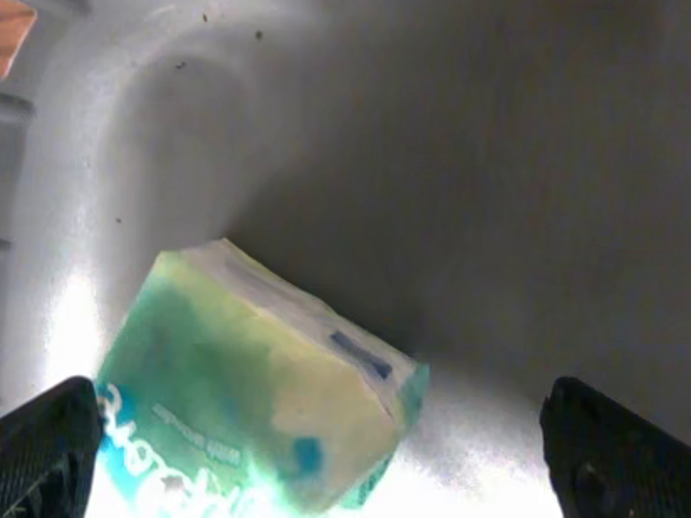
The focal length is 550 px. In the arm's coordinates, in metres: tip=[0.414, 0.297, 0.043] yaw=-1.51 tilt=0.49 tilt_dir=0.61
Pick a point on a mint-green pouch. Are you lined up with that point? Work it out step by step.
Mint-green pouch: pixel (262, 398)
Where the gripper would land: (310, 410)
Error right in the image ≈ -0.005 m
Error up in the image ≈ 0.005 m
Image right, in the arm's axes = (cos(yaw), sin(yaw)) = (cos(-1.51), sin(-1.51)) = (0.061, -0.998)
Image up, in the arm's axes = (-sin(yaw), cos(yaw)) = (0.998, 0.061)
Move = error right × image right + error up × image up = -0.005 × (0.061, -0.998) + 0.005 × (0.998, 0.061) = (0.005, 0.005) m
New position = tip + move = (0.414, 0.297) + (0.005, 0.005) = (0.419, 0.302) m
Distance to move = √(0.005² + 0.005²) = 0.007 m
Lined up (within 0.02 m)? 0.007 < 0.02, so yes
